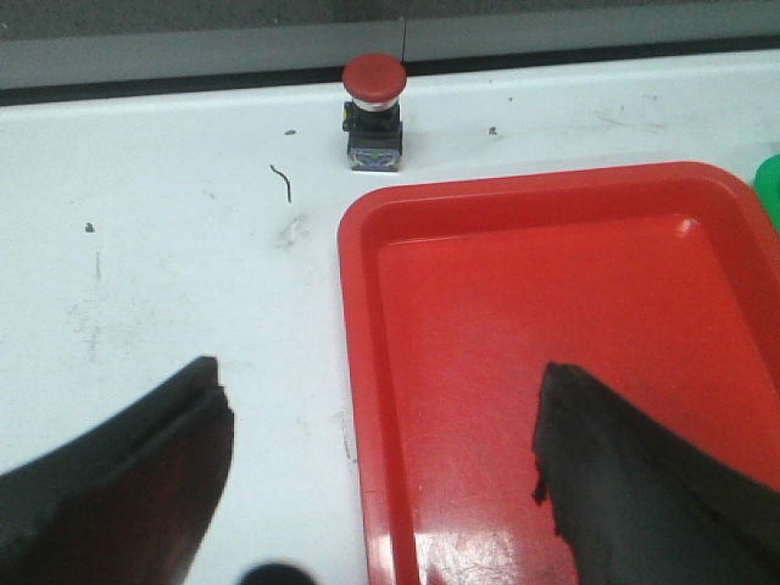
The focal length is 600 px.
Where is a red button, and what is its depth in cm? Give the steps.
Location: (374, 78)
Edge pixels: (343, 78), (406, 78)
Size in the image = 406 − 343 = 63 px
Actual size ≈ 3.8 cm
Distance from the camera = focal length × actual size / size in the image = 600 × 3.8 / 63 = 36.2 cm
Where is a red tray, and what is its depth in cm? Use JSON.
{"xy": [635, 274], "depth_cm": 37.7}
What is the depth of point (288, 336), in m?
0.35
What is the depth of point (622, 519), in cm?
8.3
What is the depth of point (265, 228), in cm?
38.9
